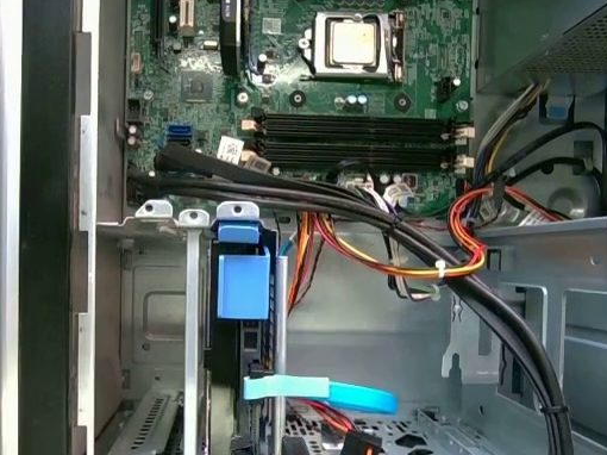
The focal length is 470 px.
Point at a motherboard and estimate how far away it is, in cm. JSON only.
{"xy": [337, 76], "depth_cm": 32.9}
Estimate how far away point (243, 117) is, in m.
0.330
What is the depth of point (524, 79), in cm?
31.6
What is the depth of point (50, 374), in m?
0.175
